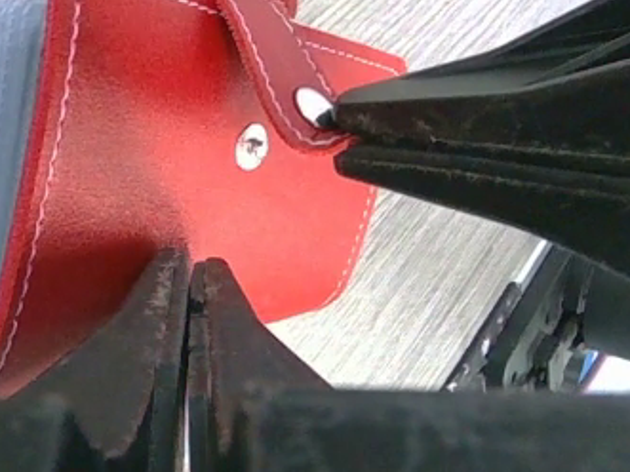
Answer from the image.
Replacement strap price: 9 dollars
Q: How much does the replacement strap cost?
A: The replacement strap costs 9 dollars.
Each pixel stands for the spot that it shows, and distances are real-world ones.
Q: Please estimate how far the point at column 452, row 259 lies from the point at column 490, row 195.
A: Roughly 208 millimetres
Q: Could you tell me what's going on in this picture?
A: Black gripper fingers are holding the strap of a red leather-like case with a snap fastener, above a pale streaked surface.
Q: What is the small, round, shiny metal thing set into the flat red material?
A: It is one half of a metal snap fastener.
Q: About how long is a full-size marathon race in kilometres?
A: About 42 kilometres
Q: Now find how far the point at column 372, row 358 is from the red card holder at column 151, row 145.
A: Roughly 173 millimetres
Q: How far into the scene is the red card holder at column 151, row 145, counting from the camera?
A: Roughly 130 millimetres
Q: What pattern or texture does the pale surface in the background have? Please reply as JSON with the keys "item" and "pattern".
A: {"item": "pale surface", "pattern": "fine streaks like wood grain"}
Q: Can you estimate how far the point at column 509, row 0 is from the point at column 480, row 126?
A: Roughly 220 millimetres
